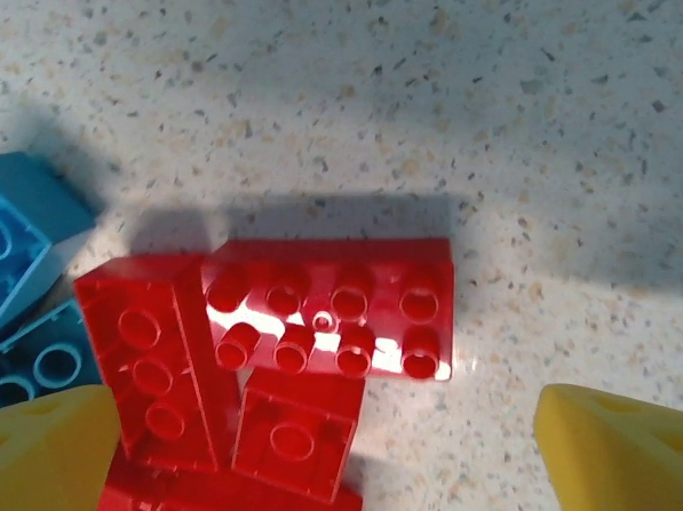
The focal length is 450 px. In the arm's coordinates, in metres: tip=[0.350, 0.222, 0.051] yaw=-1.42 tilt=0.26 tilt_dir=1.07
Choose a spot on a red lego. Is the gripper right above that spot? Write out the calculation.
Red lego: pixel (351, 308)
Where the gripper would land: (340, 357)
Gap right in the picture ≈ 0.003 m
Gap up in the picture ≈ 0.013 m
Picture right, in the arm's axes = (cos(yaw), sin(yaw)) = (cos(-1.42), sin(-1.42)) = (0.150, -0.989)
Picture up, in the arm's axes = (-sin(yaw), cos(yaw)) = (0.989, 0.150)
Move = gap right × picture right + gap up × picture up = 0.003 × (0.150, -0.989) + 0.013 × (0.989, 0.150) = (0.013, -0.001) m
Goal = tip + move = (0.350, 0.222) + (0.013, -0.001) = (0.363, 0.221) m
Distance to move = √(0.013² + (-0.001)²) = 0.013 m
Lined up (within 0.02 m)? 0.013 < 0.02, so yes
